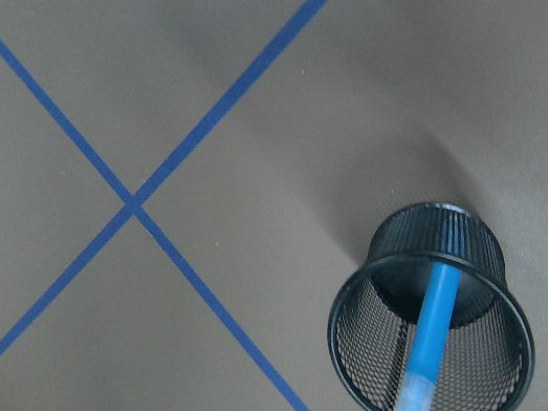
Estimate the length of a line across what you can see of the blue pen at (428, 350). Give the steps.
Actual size ≈ 1.5 cm
Edges: (411, 346), (443, 354)
Size in pixels = √((443 − 411)² + (354 − 346)²) = 33 px
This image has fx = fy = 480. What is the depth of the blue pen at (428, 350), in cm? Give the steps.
Distance from the camera = focal length × actual size / size in pixels = 480 × 1.5 / 33 = 21.8 cm
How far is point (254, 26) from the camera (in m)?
0.315
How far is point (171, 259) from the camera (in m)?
0.372
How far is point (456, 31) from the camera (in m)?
0.279
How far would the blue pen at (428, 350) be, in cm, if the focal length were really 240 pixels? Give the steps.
Distance from the camera = focal length × actual size / size in pixels = 240 × 1.5 / 33 = 10.9 cm
